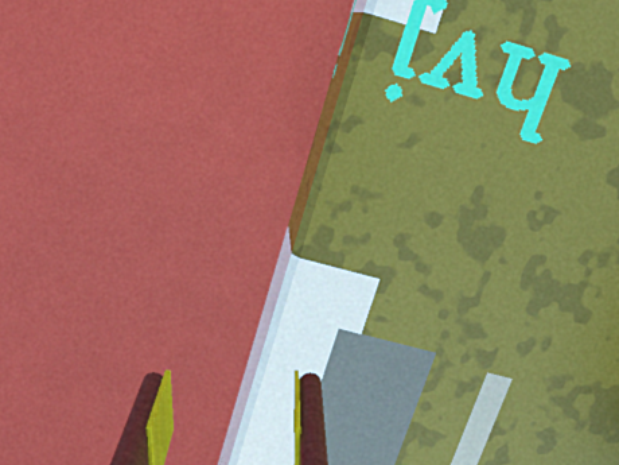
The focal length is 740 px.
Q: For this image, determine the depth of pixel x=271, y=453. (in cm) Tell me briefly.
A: Along the camera's viewing axis, pixel x=271, y=453 is 19.6 centimeters out.
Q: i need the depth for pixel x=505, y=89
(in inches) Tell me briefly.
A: The camera is separated from pixel x=505, y=89 by 6.8 inches.
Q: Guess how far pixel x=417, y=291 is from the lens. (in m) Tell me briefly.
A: Pixel x=417, y=291 is at a depth of 0.185 meters.
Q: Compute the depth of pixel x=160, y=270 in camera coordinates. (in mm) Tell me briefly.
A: The distance between the lens and pixel x=160, y=270 is 993 millimeters.
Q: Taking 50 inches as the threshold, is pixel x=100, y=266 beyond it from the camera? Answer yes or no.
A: no
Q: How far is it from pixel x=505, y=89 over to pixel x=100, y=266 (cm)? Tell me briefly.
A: A string stretched from pixel x=505, y=89 to pixel x=100, y=266 would measure 88.2 centimeters.
